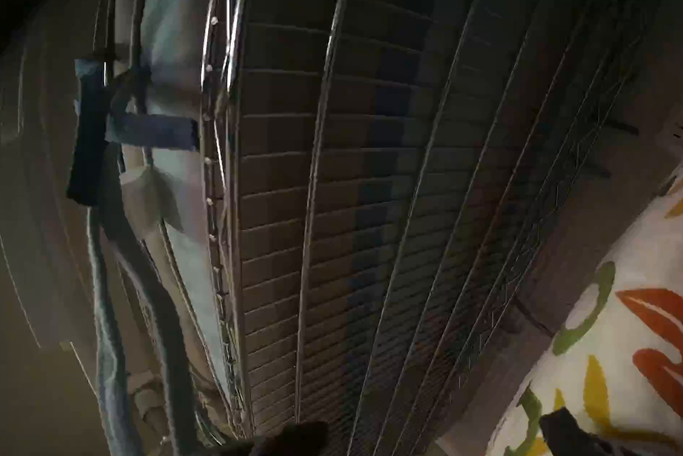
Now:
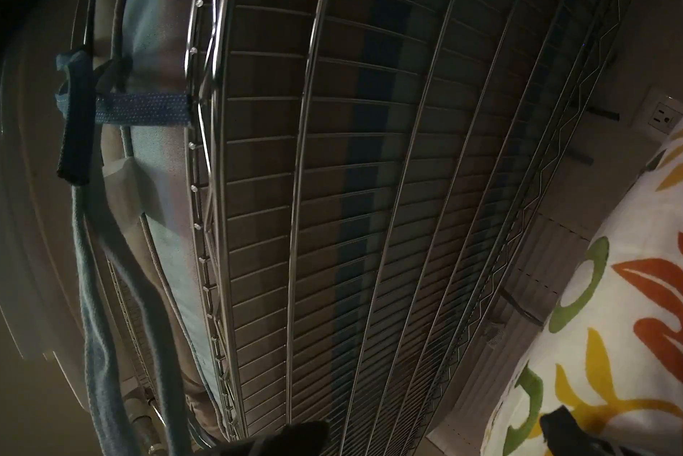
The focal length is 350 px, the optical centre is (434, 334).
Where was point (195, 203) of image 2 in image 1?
[211, 215]
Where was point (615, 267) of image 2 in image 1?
[619, 295]
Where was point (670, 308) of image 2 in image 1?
[672, 340]
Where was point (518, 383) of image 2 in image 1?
[520, 402]
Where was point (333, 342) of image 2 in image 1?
[343, 348]
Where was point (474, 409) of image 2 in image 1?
[483, 418]
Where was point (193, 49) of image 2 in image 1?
[208, 67]
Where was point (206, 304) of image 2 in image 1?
[219, 310]
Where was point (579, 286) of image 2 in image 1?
[584, 310]
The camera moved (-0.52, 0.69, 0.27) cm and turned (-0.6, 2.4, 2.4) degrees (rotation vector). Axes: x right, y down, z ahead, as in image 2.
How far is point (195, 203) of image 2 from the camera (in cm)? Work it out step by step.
In image 1: (211, 215)
Lens distortion: too large to triangulate
Depth: about 15.6 cm
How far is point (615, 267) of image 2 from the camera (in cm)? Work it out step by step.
In image 1: (619, 295)
Lens distortion: small
With the camera's turn undone = (619, 295) rotated by (0.6, -2.4, -2.4) degrees = (599, 285)
Parallax in y = 285 - 267 = 18 px
Pixels from centre = 285 - 334 = -49 px
Depth = (focal length * move down - pixels from centre * move ahead) / parallax = (350 * 0.69 - (-49) * 0.27) / 18 = (241.5 - (-13.23)) / 18 = 254.73 / 18 = 14.2 cm
